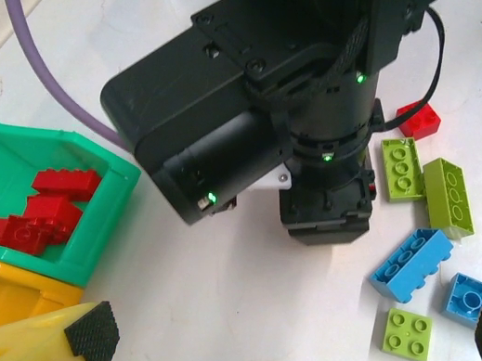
**If you stood in front of the camera looking at it, would the long blue lego at (469, 292) be on your right?**
no

**To slide the long blue lego at (469, 292) away from the centre of the photo, which side of it should you push on, left or right?**
left

